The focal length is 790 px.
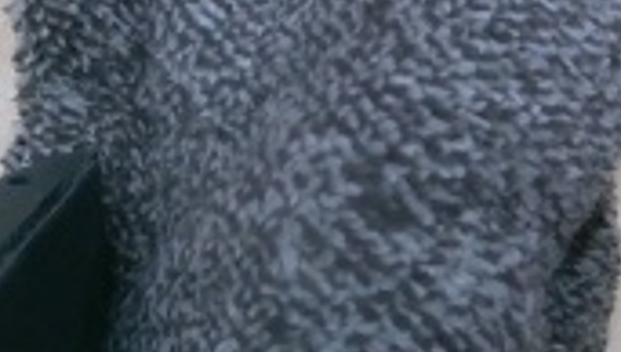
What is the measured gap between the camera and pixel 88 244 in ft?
0.28

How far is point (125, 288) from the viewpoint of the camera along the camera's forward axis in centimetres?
9.1

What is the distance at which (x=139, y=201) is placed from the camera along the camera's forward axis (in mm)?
91

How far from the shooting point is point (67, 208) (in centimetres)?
8.2

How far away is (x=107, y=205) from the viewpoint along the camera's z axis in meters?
0.09

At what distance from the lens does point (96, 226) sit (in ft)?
0.29

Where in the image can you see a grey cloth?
[350, 165]

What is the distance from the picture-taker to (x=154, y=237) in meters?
0.09
